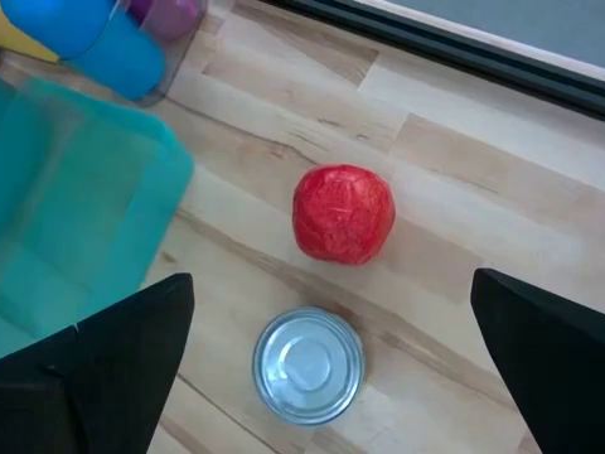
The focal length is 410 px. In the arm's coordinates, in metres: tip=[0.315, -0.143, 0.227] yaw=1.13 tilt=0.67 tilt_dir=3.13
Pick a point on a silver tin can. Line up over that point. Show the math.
Silver tin can: at (306, 367)
Where the gripper would land: (408, 318)
Offset right in the picture ≈ -0.074 m
Offset up in the picture ≈ -0.037 m
Picture right, in the arm's axes = (cos(yaw), sin(yaw)) = (cos(1.13), sin(1.13)) = (0.427, 0.904)
Picture up, in the arm's axes = (-sin(yaw), cos(yaw)) = (-0.904, 0.427)
Move = offset right × picture right + offset up × picture up = -0.074 × (0.427, 0.904) + (-0.037) × (-0.904, 0.427) = (0.002, -0.083) m
New position = tip + move = (0.315, -0.143) + (0.002, -0.083) = (0.317, -0.226) m
Length of the move = √(0.002² + (-0.083)²) = 0.083 m
Lined up before the move (within 0.02 m)? 0.083 ≥ 0.02, so no
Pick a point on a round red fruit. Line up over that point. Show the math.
Round red fruit: at (343, 215)
Where the gripper would land: (408, 318)
Offset right in the picture ≈ -0.034 m
Offset up in the picture ≈ 0.067 m
Picture right, in the arm's axes = (cos(yaw), sin(yaw)) = (cos(1.13), sin(1.13)) = (0.427, 0.904)
Picture up, in the arm's axes = (-sin(yaw), cos(yaw)) = (-0.904, 0.427)
Move = offset right × picture right + offset up × picture up = -0.034 × (0.427, 0.904) + 0.067 × (-0.904, 0.427) = (-0.075, -0.002) m
New position = tip + move = (0.315, -0.143) + (-0.075, -0.002) = (0.240, -0.145) m
Length of the move = √((-0.075)² + (-0.002)²) = 0.075 m
Lined up before the move (within 0.02 m)? 0.075 ≥ 0.02, so no
